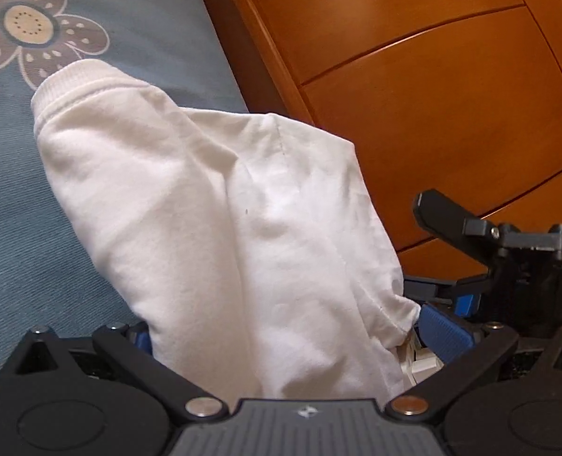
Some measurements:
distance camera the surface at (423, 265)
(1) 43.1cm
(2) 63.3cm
1
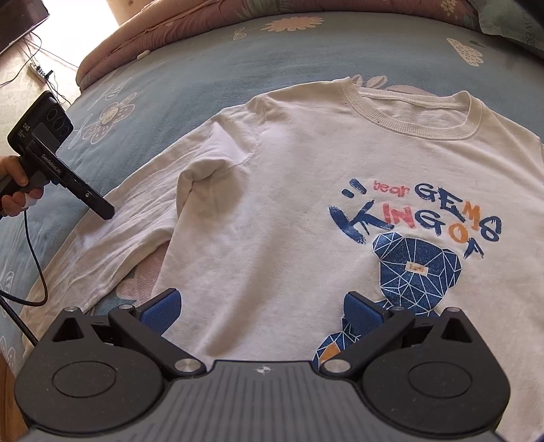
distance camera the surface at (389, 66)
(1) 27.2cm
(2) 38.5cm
1
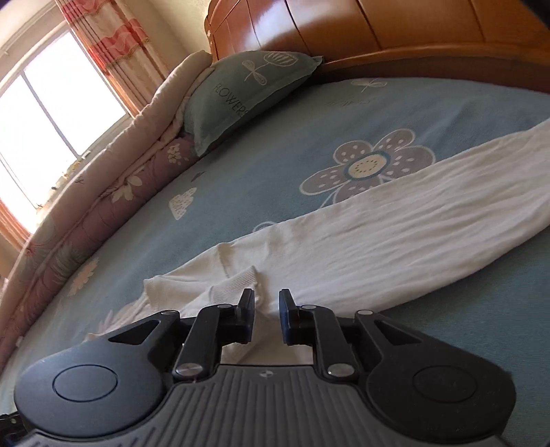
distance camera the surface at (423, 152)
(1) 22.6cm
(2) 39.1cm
1
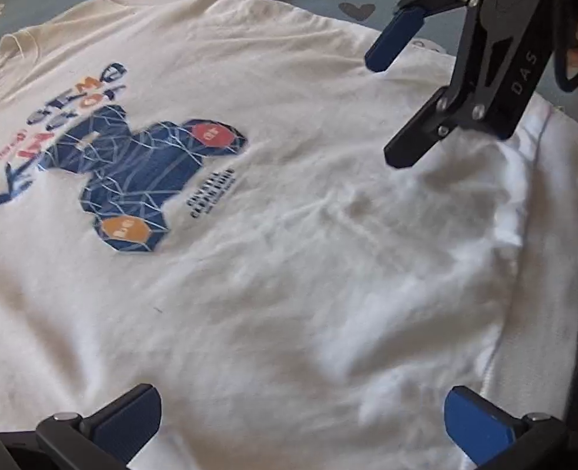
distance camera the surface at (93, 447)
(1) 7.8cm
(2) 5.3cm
1
